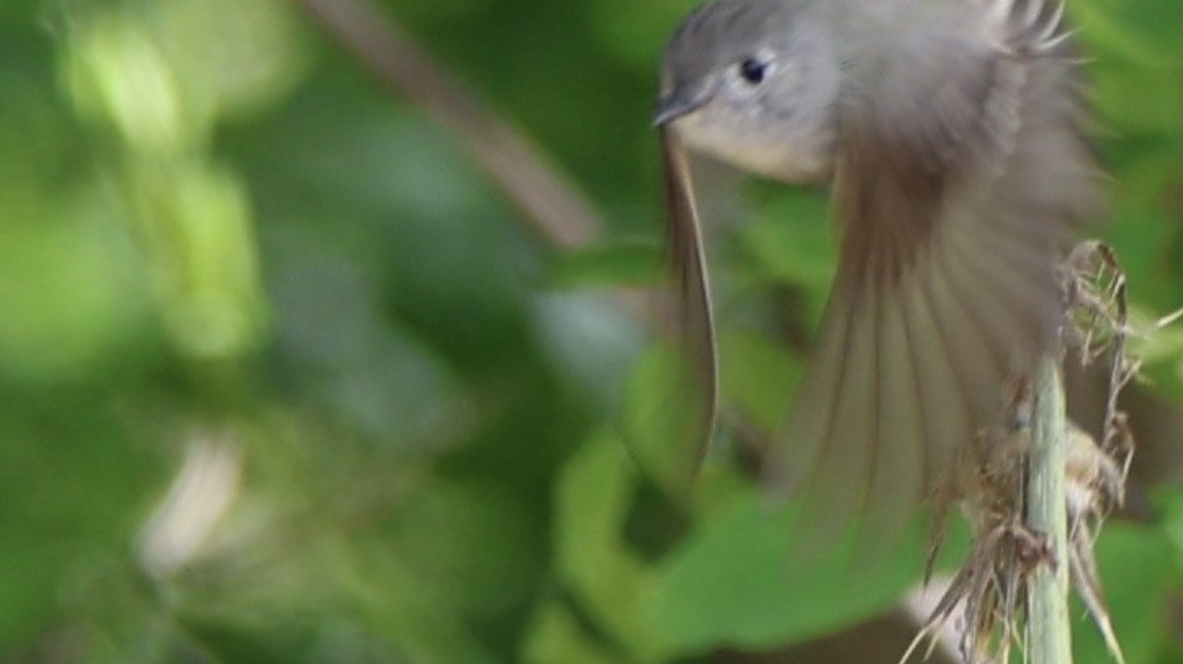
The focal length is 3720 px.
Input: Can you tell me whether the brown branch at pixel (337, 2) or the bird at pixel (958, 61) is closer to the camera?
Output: That's the bird.
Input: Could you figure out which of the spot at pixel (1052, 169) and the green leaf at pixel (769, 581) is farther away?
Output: It would be the green leaf at pixel (769, 581).
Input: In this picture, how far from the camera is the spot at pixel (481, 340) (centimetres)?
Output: The camera is 80.7 cm from the spot at pixel (481, 340).
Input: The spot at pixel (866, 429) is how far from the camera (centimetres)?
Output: Looks like 43.9 cm.
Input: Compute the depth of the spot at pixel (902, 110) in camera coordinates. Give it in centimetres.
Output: 48.9 cm from the camera.
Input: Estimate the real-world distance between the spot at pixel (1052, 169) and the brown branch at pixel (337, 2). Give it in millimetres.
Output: Estimated: 321 mm.
